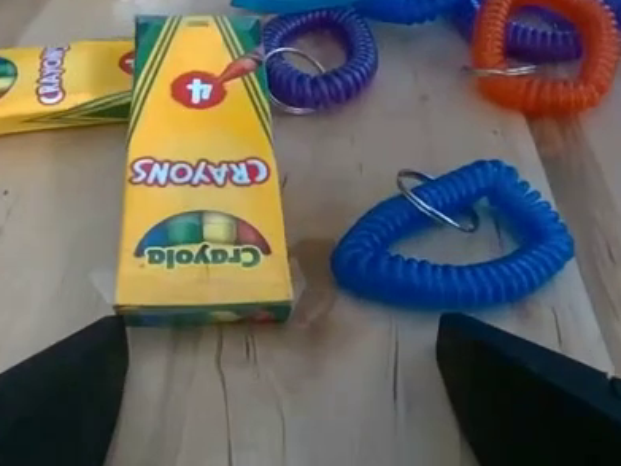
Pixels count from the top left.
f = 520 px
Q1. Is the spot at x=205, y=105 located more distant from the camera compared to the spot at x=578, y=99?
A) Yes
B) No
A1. B) No

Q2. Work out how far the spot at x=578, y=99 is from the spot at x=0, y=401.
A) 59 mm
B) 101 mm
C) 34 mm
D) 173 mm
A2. D) 173 mm

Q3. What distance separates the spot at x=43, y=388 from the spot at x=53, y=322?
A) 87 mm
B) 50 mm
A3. B) 50 mm

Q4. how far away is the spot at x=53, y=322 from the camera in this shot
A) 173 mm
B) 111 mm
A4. B) 111 mm

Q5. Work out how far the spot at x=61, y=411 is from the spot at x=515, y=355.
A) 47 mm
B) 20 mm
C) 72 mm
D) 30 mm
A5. C) 72 mm

